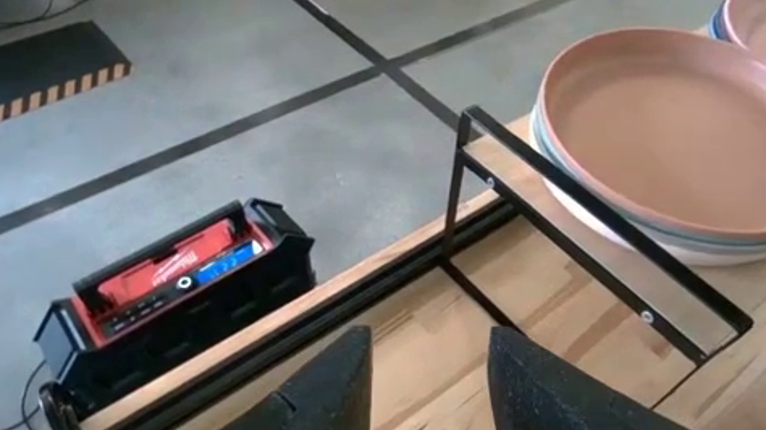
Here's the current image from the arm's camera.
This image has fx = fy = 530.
(1) How far sideways must you move the gripper to be aligned with the peach plate at [697, 134]?
(1) left: 194 millimetres
(2) right: 194 millimetres
Solution: 2
(2) What advance is still needed to bring the fingertips level with the peach plate at [697, 134]?
(1) 258 millimetres
(2) 148 millimetres
Solution: 1
(3) Point the gripper at the peach plate at [697, 134]: going by the camera picture, up or down?
(1) up
(2) down
Solution: 1
